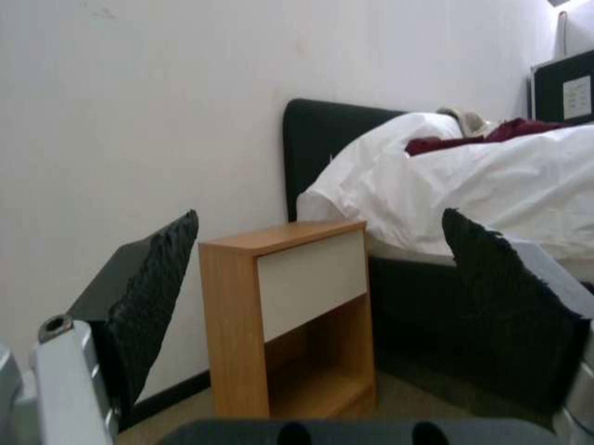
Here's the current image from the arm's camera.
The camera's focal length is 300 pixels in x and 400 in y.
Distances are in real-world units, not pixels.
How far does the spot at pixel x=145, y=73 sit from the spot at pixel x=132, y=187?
~28.4cm.

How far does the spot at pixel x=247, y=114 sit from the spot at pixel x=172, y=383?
~80.1cm.

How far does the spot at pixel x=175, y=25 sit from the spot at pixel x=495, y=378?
~128.7cm.

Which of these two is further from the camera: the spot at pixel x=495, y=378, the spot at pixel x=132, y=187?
The spot at pixel x=132, y=187.

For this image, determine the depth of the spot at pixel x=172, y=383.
~104.8cm.

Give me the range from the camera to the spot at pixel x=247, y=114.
~120.9cm.

